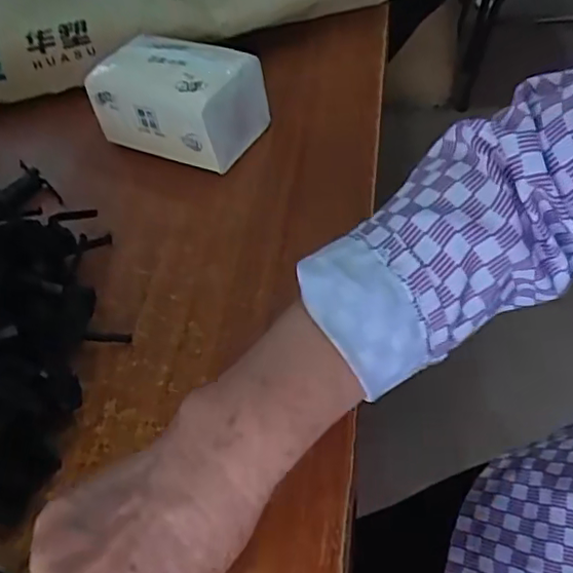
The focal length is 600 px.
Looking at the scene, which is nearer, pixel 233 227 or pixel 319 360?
pixel 319 360

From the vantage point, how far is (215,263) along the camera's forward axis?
17.51 inches

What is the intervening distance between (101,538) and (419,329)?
16.3 cm

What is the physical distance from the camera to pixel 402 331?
27.6 cm

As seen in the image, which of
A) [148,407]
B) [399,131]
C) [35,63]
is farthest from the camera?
[399,131]

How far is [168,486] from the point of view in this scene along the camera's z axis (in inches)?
9.70

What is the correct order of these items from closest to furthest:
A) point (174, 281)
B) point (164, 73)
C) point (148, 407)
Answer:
point (148, 407) < point (174, 281) < point (164, 73)

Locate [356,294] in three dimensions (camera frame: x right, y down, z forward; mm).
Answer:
(32, 3, 271)

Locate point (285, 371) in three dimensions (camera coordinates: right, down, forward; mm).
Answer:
(0, 37, 258)

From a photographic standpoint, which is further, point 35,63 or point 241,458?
point 35,63

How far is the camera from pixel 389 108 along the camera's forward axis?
1479mm

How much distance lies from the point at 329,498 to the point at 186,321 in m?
0.16

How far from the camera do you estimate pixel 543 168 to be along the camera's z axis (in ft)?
0.86

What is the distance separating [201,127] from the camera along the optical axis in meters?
0.47

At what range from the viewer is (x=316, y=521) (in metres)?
0.31

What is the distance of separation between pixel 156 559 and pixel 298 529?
9.5cm

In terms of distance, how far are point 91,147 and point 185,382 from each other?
291 mm

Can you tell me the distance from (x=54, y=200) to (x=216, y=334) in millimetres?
224

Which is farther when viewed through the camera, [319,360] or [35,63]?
[35,63]

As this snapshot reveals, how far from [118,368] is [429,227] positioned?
0.752 ft

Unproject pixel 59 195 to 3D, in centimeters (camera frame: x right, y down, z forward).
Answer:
(-20.2, -8.1, 53.0)

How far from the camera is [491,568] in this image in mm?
388

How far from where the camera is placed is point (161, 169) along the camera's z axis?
534 millimetres
